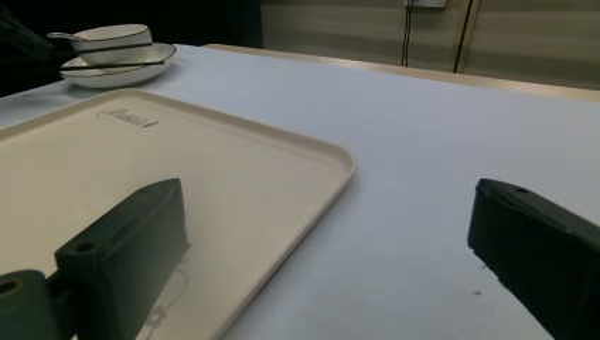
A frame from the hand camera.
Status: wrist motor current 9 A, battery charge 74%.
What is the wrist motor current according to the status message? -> 9 A
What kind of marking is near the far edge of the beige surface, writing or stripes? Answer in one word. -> Writing
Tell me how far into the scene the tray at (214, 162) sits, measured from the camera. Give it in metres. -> 0.282
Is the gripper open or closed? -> The gripper is open, with a wide gap between its two fingers.
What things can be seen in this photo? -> A beige tray, a bowl on a plate with a spoon and chopsticks, a white tabletop, and two dark gripper fingers are in view.
